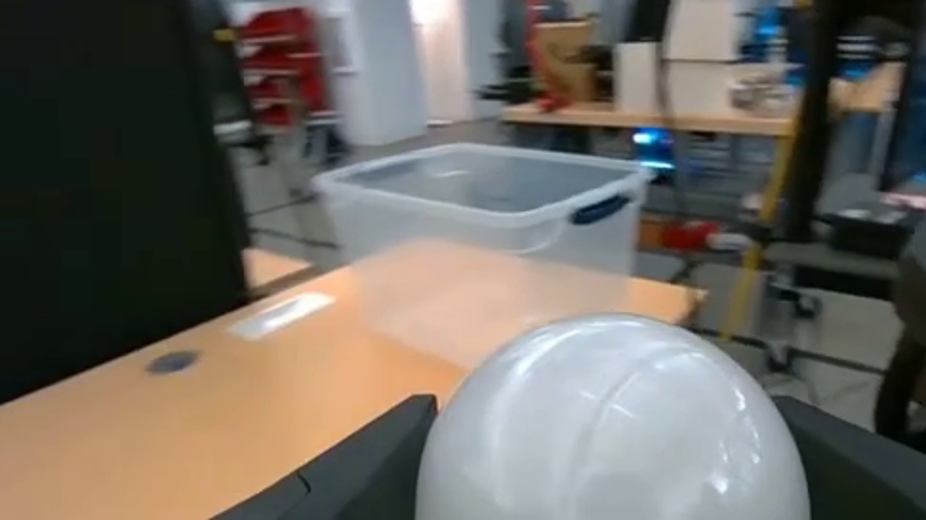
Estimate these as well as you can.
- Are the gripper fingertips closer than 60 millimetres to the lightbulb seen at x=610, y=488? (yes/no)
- Yes
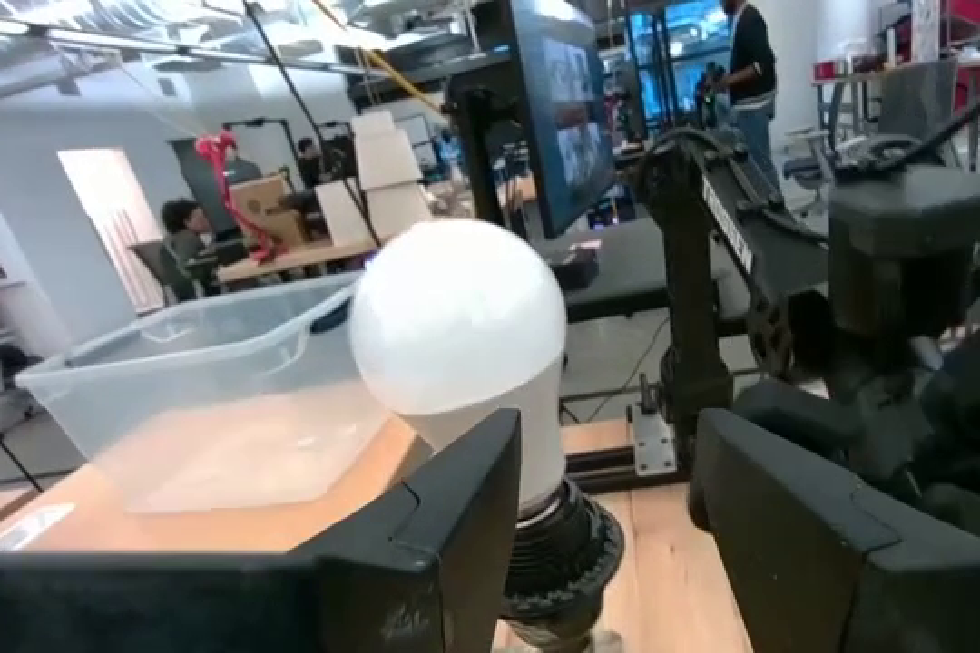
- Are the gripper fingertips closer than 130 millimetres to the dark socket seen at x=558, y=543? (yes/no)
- Yes
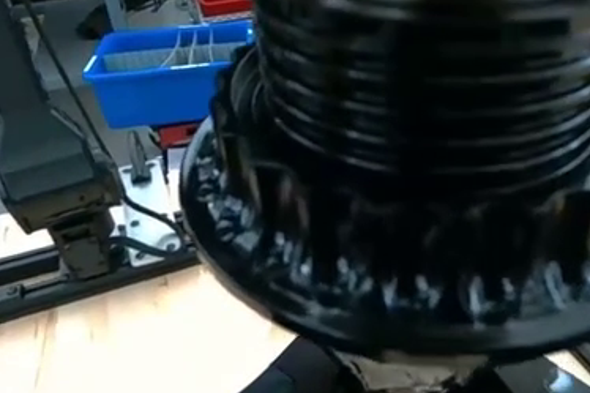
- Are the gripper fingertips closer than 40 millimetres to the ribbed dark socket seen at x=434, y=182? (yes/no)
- No
